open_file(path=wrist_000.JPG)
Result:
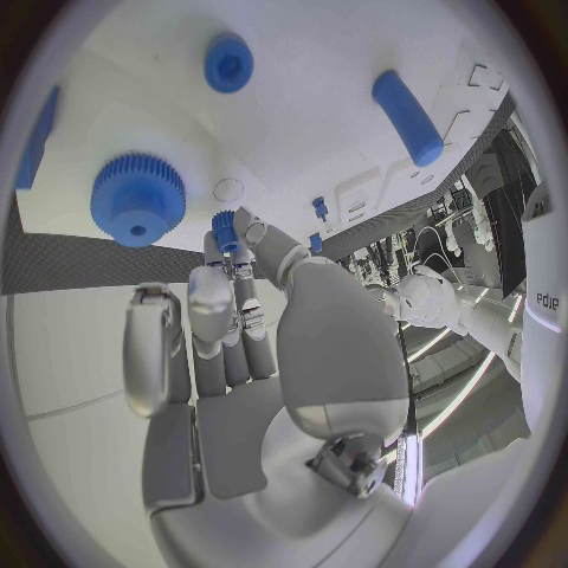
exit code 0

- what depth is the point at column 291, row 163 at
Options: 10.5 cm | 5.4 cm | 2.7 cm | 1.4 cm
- 10.5 cm
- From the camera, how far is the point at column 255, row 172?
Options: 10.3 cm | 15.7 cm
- 10.3 cm
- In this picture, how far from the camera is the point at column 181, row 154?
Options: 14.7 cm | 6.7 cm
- 6.7 cm
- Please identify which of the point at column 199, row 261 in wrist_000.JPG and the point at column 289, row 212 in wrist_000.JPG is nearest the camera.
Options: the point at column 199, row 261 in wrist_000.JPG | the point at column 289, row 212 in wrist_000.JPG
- the point at column 289, row 212 in wrist_000.JPG
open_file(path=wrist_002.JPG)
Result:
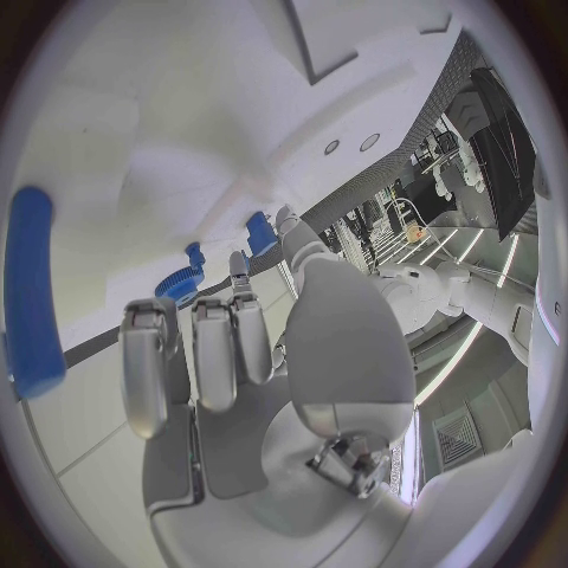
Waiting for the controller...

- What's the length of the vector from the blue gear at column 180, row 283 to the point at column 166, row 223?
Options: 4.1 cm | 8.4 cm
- 8.4 cm
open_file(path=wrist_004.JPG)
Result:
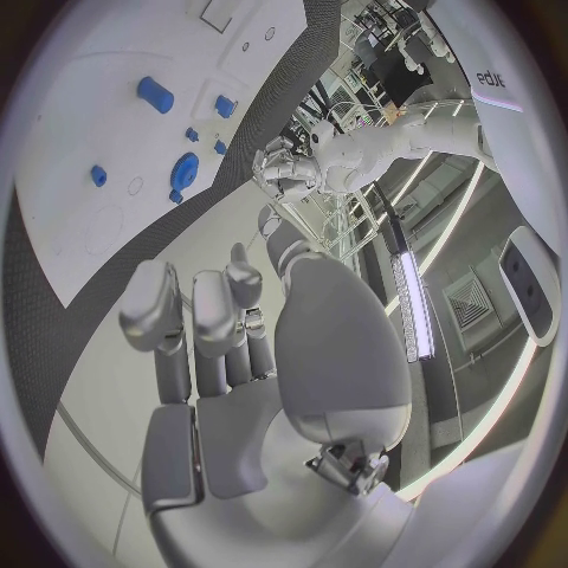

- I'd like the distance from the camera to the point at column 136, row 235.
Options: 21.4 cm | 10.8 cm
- 21.4 cm
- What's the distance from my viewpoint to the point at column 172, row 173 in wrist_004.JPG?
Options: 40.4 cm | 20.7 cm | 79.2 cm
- 20.7 cm
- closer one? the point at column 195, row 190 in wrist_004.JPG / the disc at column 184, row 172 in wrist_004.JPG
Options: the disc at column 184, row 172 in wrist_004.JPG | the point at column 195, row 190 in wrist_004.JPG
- the disc at column 184, row 172 in wrist_004.JPG
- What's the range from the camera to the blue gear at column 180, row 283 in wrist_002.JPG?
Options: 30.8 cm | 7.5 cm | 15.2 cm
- 15.2 cm
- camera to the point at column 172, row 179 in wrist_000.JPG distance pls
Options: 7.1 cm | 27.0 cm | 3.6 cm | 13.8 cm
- 7.1 cm
